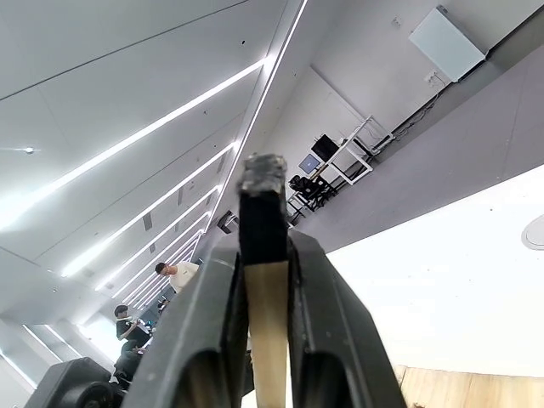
The surface at [269, 380] sits 9 cm from the camera.
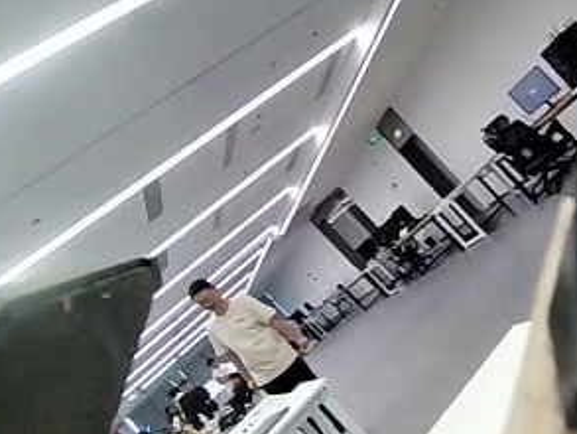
The surface at [544, 385] sits 7 cm from the camera.
